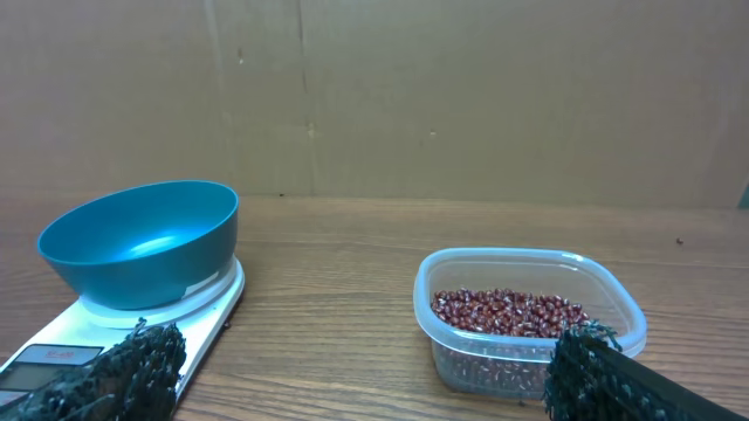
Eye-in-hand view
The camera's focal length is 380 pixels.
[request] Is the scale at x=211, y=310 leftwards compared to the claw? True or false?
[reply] true
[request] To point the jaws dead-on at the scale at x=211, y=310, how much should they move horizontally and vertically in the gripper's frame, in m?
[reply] 0.151m left, 0.162m down
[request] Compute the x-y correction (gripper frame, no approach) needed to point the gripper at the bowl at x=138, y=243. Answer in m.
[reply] 0.258m left, 0.137m down
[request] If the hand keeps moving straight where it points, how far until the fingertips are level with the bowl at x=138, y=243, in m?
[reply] 0.289m
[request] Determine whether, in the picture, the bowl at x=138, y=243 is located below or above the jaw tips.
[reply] above
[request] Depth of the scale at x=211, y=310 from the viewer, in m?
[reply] 0.353m
